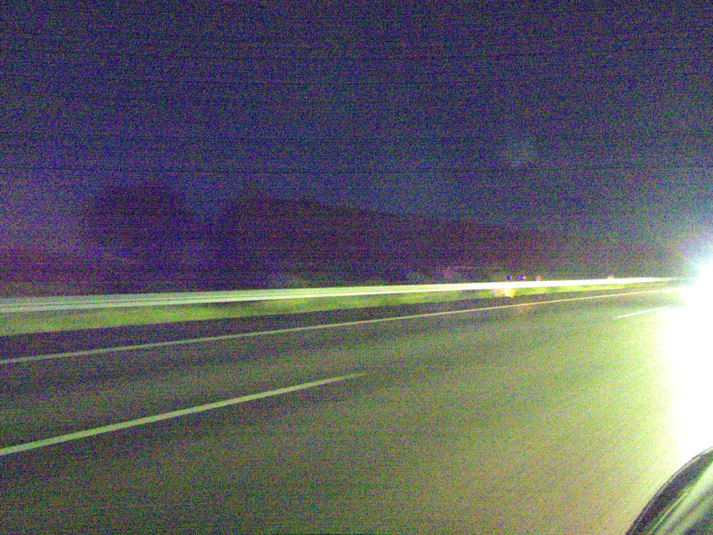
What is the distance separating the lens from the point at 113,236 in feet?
124

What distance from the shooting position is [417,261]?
28.5 meters

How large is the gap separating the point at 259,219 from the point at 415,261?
1140 cm

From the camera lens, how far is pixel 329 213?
76.5 feet

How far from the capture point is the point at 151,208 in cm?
4055

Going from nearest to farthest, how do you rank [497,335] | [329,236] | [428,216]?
1. [497,335]
2. [329,236]
3. [428,216]

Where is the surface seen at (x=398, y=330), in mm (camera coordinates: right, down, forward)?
(949, 1393, 10267)

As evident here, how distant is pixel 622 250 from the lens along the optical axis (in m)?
54.6

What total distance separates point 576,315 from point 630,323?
1.78 m

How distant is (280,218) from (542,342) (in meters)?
14.6

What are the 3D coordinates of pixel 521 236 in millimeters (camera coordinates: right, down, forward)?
(13563, -2526, 37628)

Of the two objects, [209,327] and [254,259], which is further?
[254,259]

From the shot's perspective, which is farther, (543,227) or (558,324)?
(543,227)

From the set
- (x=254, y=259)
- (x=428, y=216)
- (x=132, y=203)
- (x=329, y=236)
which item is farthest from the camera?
(x=132, y=203)

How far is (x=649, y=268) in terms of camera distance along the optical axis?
2410 inches

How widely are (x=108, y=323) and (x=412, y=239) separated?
20224 mm

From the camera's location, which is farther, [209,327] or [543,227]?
[543,227]

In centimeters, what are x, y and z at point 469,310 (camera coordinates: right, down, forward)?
(383, 139, 1536)

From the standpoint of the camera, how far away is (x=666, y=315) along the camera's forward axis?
14.4 metres

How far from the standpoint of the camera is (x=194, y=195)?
1950 centimetres

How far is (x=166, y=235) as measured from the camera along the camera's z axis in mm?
41350

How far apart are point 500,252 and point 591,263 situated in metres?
18.1

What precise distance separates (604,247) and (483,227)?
2426cm
